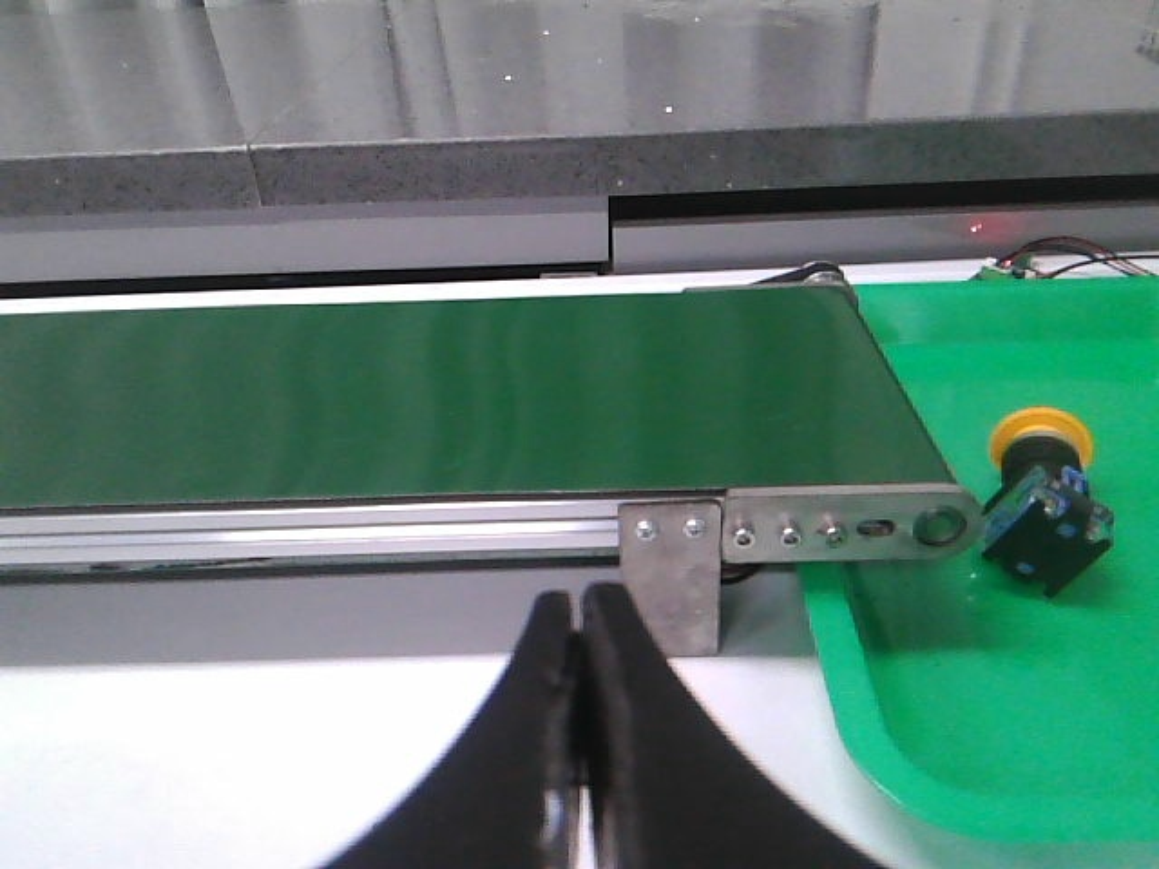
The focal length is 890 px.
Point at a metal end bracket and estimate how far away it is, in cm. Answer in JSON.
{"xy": [680, 571], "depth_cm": 30.0}
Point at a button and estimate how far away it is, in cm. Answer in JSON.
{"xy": [1036, 495], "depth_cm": 32.0}
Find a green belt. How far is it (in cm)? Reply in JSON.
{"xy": [437, 417], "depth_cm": 33.3}
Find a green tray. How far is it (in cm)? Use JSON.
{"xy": [960, 726], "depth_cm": 28.8}
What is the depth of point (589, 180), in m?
0.554
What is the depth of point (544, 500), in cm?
29.2
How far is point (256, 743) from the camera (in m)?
0.298
